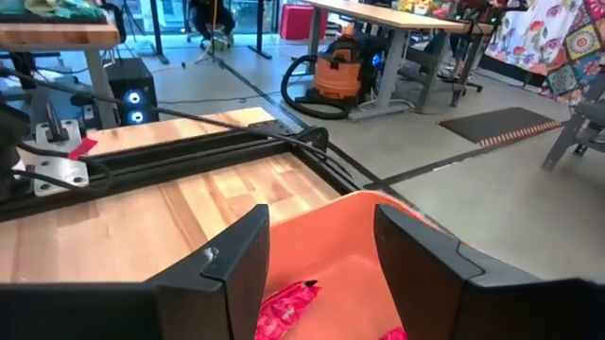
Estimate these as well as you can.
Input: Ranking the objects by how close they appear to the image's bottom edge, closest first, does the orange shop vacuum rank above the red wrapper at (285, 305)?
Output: no
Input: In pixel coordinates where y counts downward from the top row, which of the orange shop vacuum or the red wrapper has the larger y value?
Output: the red wrapper
